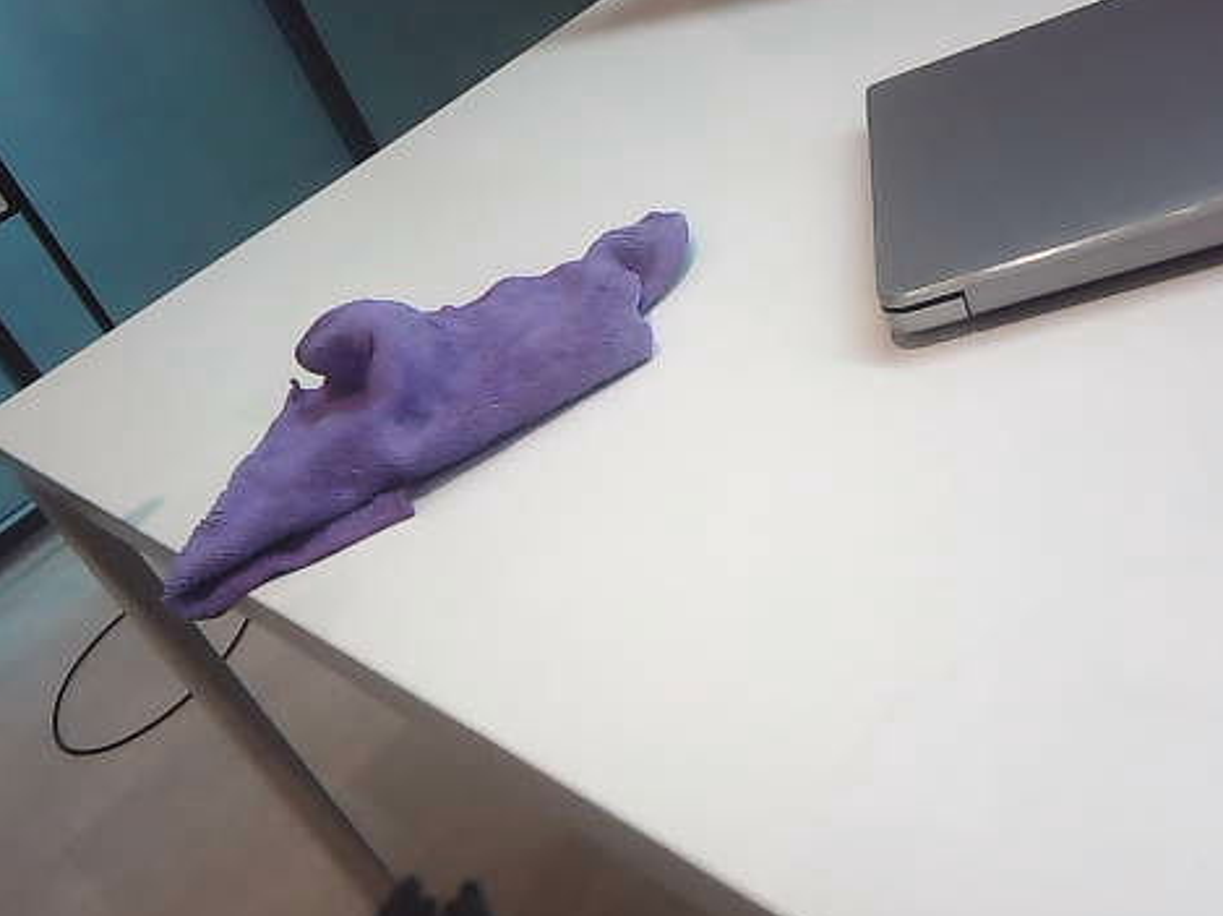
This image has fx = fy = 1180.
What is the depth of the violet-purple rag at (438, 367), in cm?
53.0
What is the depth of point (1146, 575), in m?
0.281
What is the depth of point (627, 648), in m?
0.342
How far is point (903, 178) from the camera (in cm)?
47.0
